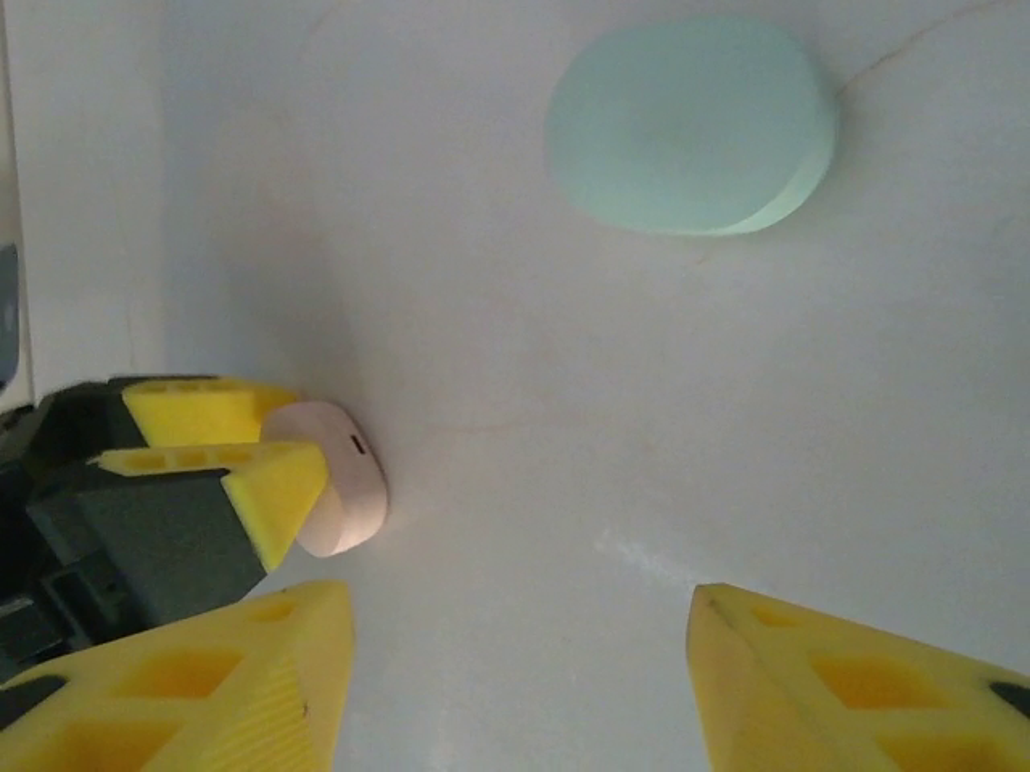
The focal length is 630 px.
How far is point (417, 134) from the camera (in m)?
0.20
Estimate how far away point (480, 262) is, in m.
0.19
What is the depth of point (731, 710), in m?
0.08
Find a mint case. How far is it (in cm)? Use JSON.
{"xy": [692, 127], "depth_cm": 12.2}
